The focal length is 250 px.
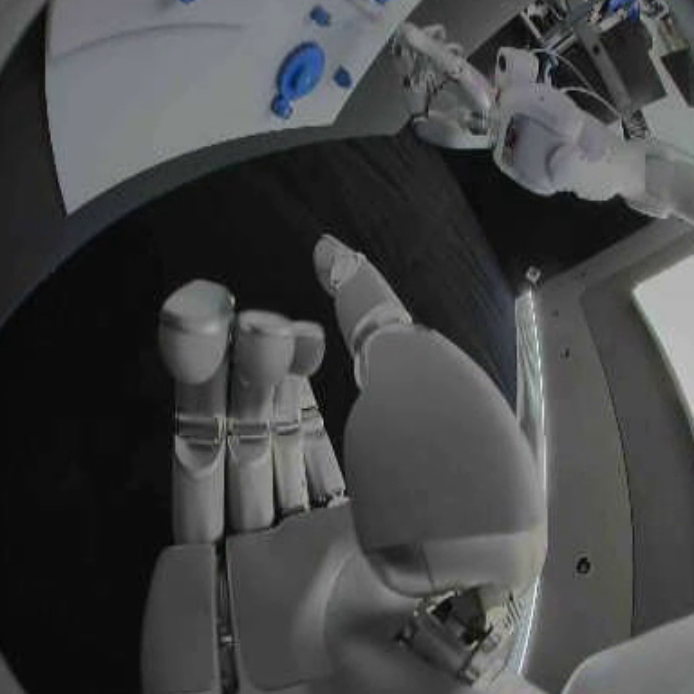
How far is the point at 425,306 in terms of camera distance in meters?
1.187

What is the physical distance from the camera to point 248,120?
0.217m

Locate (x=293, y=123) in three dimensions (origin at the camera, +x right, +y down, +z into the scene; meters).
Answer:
(-0.074, -0.251, 0.285)

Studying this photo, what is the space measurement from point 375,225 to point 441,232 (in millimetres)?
743

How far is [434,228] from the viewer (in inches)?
59.66

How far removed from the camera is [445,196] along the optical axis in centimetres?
188.1

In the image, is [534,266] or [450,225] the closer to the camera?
[450,225]

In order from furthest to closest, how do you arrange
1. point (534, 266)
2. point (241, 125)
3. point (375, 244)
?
point (534, 266) → point (375, 244) → point (241, 125)

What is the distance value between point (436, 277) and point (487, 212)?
1820mm

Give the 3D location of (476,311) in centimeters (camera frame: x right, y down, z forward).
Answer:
(93.1, -21.2, 161.3)

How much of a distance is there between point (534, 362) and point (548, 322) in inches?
20.14

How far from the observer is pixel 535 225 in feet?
7.182

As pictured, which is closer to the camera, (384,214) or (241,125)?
(241,125)

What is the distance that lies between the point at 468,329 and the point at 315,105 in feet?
4.735

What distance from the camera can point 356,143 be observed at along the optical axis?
1.210 metres

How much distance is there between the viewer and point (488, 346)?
1.619 meters

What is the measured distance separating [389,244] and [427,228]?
48.4 centimetres

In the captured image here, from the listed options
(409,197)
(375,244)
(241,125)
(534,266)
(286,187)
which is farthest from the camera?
(534,266)

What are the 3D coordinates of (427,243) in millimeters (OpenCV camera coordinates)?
(486, -508, 1388)

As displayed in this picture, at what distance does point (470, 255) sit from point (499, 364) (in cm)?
75.9

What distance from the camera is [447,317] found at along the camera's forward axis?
1.308m

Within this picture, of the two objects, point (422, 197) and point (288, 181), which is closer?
point (288, 181)

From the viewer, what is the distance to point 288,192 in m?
0.832
